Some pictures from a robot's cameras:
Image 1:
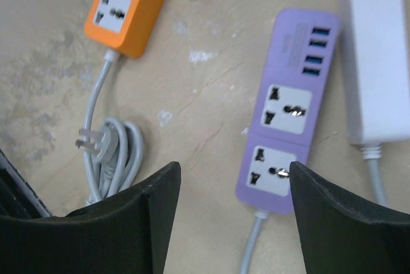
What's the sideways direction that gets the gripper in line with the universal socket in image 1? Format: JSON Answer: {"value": "right"}
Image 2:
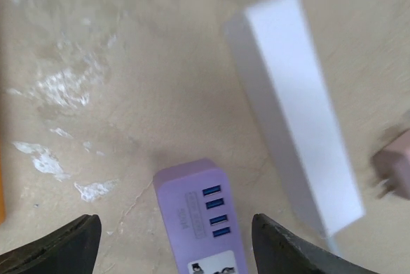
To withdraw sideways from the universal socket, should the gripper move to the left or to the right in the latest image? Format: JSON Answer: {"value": "left"}
